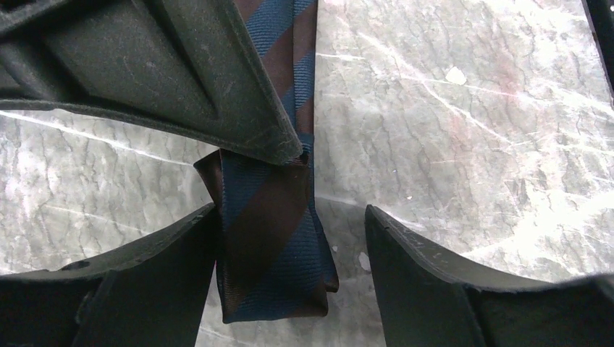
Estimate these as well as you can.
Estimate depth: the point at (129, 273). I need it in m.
0.072 meters
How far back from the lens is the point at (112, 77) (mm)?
98 millimeters
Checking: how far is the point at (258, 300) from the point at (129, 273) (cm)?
5.7 centimeters
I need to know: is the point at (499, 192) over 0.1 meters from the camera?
Yes
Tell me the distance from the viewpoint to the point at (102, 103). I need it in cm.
9.9 centimeters
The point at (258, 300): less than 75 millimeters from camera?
No
